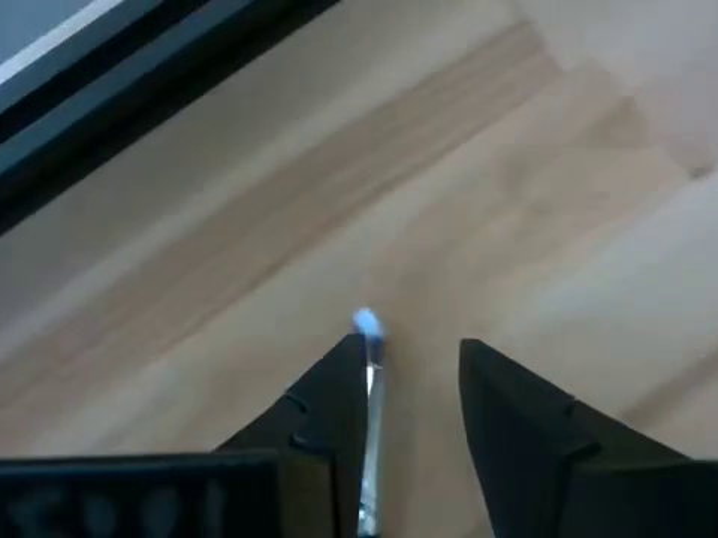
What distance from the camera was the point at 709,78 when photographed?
12.4 cm

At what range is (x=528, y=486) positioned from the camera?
70 mm

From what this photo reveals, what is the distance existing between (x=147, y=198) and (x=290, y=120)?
44mm

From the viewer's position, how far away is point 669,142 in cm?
12.4

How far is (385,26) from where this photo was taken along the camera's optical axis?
0.13m

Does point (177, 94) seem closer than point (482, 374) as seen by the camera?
No

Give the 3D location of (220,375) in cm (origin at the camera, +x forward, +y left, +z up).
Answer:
(12.8, 3.6, -2.8)

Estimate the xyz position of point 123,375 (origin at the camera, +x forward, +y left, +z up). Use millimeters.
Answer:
(130, 63, -28)

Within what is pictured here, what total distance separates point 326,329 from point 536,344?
54 millimetres

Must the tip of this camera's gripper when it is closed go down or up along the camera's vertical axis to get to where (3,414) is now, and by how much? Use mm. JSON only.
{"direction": "down", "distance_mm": 19}

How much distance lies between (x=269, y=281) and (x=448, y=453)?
64 mm

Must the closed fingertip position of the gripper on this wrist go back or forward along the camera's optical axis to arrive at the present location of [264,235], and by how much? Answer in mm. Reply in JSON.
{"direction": "forward", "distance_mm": 21}

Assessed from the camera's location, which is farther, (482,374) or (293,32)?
(293,32)

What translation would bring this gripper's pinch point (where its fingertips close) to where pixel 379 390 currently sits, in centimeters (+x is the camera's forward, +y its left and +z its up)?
(1.5, 0.9, -1.1)

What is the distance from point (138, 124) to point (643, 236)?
13.8cm

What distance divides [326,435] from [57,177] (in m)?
0.12

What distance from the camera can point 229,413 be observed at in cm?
12.7

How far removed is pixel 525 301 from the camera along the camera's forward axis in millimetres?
124

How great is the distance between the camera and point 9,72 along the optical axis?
128 mm

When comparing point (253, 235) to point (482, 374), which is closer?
point (482, 374)

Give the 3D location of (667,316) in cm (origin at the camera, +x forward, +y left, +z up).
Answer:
(12.0, -7.9, -1.2)

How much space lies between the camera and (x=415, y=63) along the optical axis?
5.15 inches

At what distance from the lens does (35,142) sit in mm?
126

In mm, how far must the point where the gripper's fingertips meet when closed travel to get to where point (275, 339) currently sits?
40

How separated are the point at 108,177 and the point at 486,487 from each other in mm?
123
